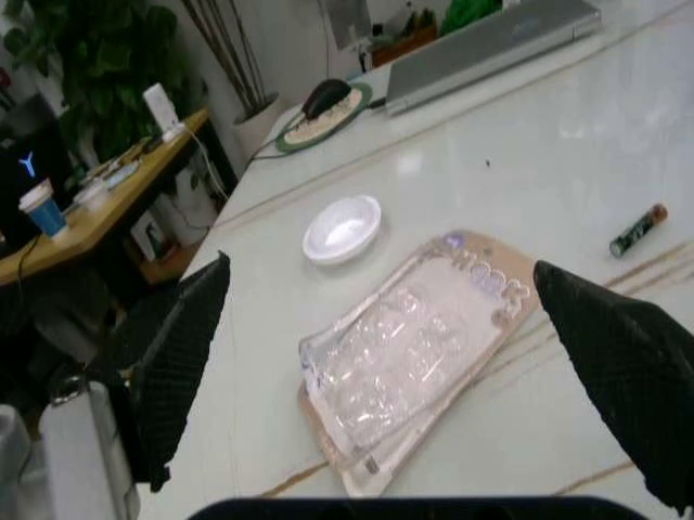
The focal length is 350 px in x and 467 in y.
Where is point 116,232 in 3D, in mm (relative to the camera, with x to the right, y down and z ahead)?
(-720, -72, 1110)

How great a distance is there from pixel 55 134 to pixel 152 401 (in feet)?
5.91

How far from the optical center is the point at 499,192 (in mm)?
346

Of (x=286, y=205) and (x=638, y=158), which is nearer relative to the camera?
(x=638, y=158)

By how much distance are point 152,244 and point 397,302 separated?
2859 millimetres

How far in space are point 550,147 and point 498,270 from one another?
14.9 cm

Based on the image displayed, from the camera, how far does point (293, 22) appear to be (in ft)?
7.76

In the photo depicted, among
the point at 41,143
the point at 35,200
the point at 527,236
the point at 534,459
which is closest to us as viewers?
the point at 534,459

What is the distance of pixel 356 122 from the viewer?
0.63m

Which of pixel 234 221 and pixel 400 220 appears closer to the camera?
pixel 400 220

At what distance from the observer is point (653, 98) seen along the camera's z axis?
0.34 meters

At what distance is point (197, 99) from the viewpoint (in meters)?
2.74

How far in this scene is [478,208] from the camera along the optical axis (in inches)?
13.56

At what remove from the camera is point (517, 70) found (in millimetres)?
494

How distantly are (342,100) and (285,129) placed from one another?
0.448 ft

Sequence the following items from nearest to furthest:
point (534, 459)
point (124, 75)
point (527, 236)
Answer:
point (534, 459)
point (527, 236)
point (124, 75)

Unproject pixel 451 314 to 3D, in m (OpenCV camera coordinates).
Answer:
(0.085, 0.030, 0.273)

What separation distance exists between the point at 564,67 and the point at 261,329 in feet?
1.48

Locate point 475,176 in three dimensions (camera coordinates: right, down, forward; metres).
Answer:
(0.144, -0.070, 0.380)

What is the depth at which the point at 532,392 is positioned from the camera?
21.6 centimetres

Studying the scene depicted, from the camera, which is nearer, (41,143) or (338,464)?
(338,464)

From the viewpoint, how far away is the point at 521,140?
0.39 meters

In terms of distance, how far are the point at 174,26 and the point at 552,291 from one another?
107.45 inches
